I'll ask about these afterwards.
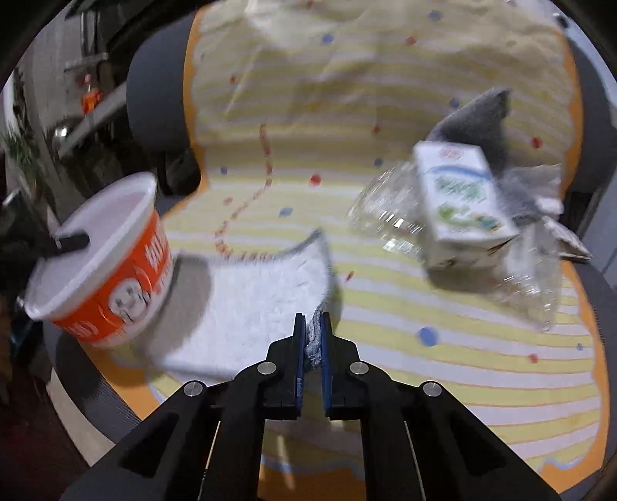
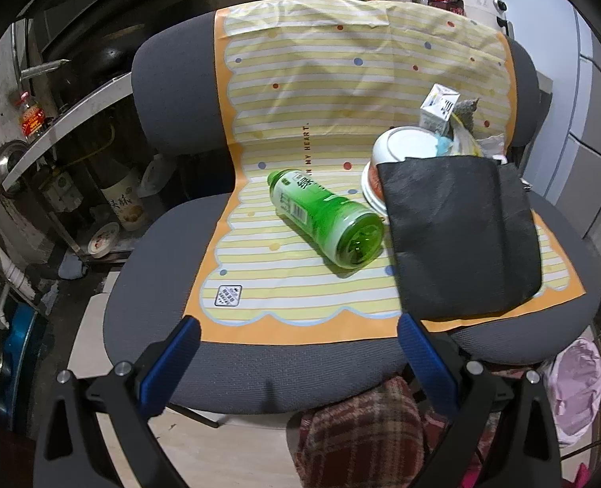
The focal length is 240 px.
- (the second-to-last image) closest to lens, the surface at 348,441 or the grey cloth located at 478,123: the surface at 348,441
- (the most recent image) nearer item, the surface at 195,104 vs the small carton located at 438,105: the small carton located at 438,105
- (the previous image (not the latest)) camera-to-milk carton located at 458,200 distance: 146 mm
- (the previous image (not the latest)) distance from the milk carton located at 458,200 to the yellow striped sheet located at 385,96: 155 mm
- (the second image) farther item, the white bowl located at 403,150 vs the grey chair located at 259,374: the white bowl
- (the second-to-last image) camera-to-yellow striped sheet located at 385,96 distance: 208 mm
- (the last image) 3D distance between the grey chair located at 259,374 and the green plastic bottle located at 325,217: 168 mm
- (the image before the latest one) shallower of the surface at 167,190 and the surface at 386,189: the surface at 386,189
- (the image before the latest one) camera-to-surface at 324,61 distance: 202 mm
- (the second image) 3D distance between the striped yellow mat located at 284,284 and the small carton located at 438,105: 309 mm
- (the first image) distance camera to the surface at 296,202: 280 mm
